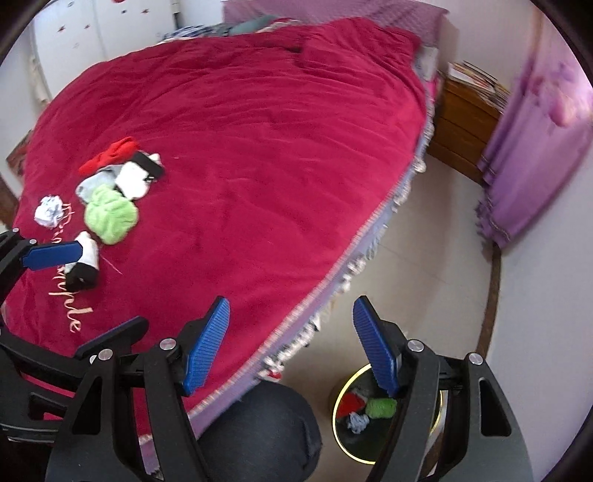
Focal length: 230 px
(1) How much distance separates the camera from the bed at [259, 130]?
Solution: 0.337 meters.
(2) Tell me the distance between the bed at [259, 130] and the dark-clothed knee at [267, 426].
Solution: 0.406 meters.
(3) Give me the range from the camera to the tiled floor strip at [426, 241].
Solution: 0.808 meters.
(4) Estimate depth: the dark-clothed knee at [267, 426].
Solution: 0.178 meters.
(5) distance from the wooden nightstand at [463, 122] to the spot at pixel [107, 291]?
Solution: 1.510 meters.
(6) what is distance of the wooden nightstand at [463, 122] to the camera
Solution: 0.855 meters.
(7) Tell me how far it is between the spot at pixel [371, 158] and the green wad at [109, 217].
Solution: 0.368 meters.
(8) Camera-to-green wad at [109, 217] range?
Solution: 0.200 meters.
